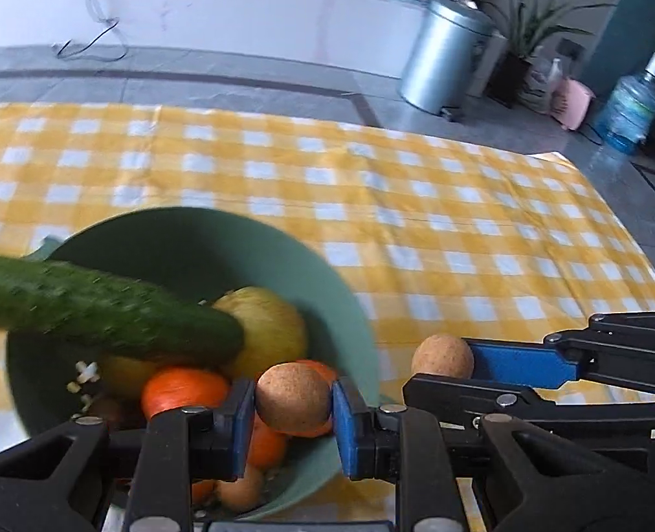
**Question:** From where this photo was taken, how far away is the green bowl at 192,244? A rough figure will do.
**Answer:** Approximately 0.31 meters.

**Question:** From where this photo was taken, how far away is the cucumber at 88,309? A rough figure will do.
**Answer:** Approximately 0.20 meters.

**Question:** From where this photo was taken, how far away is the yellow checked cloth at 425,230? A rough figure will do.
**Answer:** Approximately 0.49 meters.

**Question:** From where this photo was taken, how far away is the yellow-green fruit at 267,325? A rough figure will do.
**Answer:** Approximately 0.27 meters.

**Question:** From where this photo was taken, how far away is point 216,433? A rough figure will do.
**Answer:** Approximately 0.11 meters.

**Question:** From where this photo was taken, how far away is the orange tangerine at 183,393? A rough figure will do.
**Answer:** Approximately 0.22 meters.

